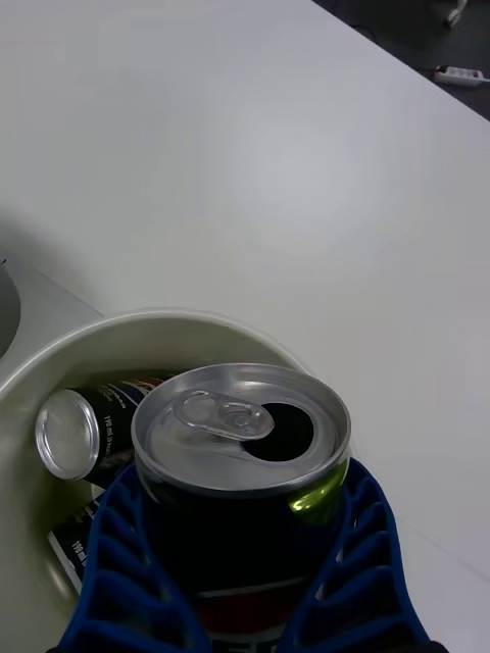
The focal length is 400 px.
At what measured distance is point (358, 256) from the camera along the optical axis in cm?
51.3

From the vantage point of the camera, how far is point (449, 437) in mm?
470

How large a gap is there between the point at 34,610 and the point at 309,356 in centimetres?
34.0

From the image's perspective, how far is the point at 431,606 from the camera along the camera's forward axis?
41.8cm

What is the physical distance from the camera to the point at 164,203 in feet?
1.609

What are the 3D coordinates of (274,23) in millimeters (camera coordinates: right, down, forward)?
(50, -461, 597)

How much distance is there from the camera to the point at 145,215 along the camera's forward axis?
48.2 centimetres

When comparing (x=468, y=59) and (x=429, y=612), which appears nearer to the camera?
(x=429, y=612)

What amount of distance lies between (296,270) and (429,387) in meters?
0.214

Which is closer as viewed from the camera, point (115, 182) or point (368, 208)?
point (115, 182)

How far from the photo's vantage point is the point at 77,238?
1.514 ft

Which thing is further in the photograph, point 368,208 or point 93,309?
point 368,208

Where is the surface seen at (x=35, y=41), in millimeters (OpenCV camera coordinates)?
(-270, -380, 521)

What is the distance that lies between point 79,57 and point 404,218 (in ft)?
1.591

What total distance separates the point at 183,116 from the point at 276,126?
0.414 feet

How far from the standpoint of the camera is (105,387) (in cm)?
24.7

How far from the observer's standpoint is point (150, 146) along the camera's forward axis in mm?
508

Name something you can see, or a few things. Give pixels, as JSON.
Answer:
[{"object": "can", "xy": [243, 463]}]
